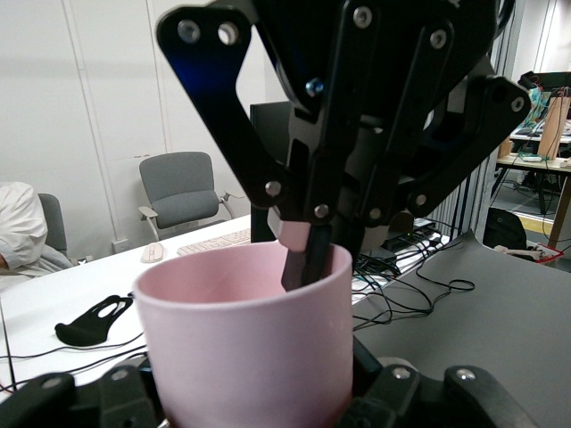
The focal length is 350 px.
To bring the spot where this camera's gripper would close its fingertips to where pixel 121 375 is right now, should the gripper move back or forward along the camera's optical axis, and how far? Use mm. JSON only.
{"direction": "back", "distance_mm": 54}

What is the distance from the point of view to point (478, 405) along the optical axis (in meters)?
0.09

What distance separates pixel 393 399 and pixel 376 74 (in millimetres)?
93

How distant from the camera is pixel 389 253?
1.01 meters

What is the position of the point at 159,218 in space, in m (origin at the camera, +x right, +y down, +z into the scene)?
(-0.748, 0.006, 2.000)

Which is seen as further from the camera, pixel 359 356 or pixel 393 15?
pixel 359 356

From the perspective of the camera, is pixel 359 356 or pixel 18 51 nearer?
pixel 359 356

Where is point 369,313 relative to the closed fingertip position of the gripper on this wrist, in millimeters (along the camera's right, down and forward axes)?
(196, 156, 623)

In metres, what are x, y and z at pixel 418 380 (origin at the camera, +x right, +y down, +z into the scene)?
(0.040, 0.050, 0.106)

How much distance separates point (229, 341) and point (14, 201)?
135.8 cm

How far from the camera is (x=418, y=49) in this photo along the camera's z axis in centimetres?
9.9

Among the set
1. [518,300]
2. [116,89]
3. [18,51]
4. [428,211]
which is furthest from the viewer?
[116,89]

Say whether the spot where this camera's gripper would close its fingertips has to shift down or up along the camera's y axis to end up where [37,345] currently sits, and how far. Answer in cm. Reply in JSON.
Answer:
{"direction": "down", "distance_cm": 20.7}

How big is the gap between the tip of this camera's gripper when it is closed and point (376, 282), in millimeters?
783

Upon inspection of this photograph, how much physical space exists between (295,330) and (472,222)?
1210 mm

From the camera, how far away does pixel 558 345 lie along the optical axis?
0.68 m

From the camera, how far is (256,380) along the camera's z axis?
0.09m

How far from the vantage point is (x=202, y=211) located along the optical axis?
2171mm

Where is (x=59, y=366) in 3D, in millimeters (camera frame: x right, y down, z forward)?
(-442, 288, 661)

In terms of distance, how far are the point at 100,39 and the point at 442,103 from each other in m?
2.20

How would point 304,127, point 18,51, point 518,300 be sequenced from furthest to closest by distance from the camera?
point 18,51 > point 518,300 > point 304,127

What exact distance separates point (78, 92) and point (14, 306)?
1394 millimetres

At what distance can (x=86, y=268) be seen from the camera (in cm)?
103.8

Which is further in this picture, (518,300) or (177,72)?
(518,300)

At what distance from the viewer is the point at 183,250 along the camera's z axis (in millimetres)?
1116

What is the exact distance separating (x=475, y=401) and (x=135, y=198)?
2.33 metres

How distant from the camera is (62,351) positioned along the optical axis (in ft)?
2.30
